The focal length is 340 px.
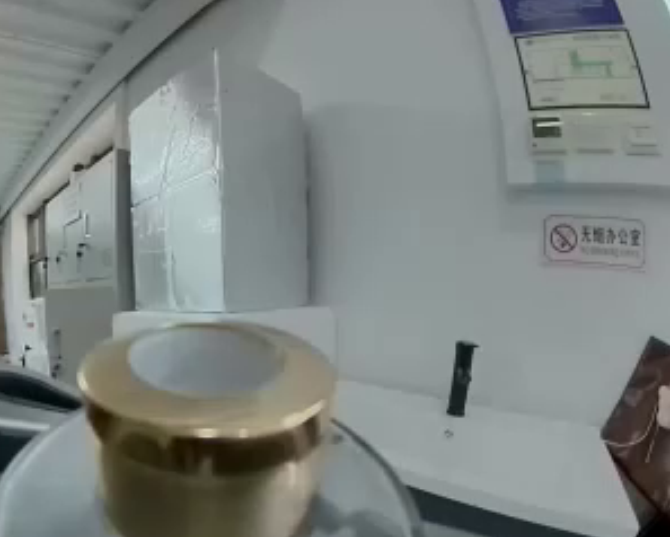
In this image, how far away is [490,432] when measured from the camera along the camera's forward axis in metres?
0.723

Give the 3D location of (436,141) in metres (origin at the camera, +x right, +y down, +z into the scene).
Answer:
(0.285, -0.347, 0.984)

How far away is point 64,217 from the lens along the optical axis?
1.230 m

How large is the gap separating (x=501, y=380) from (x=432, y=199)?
1.622 ft

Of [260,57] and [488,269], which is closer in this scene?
[488,269]

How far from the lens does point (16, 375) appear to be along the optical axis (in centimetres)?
12.1

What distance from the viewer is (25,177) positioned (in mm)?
2610

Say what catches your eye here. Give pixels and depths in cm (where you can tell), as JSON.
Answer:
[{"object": "counter", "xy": [508, 447], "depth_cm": 65.5}, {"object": "gold cap", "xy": [204, 436]}]

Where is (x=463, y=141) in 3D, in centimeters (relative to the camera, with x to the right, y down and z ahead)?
(34.9, -33.8, 95.2)

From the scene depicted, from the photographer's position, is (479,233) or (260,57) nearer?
(479,233)

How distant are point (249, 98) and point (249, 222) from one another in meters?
0.345

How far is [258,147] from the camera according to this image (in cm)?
90.2

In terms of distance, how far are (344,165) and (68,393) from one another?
41.64 inches

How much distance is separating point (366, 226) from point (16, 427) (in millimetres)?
1019

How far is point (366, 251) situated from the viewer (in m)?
1.057

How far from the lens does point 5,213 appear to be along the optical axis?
2.862 meters

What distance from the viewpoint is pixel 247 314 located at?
30.49 inches

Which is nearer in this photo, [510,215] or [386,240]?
[510,215]
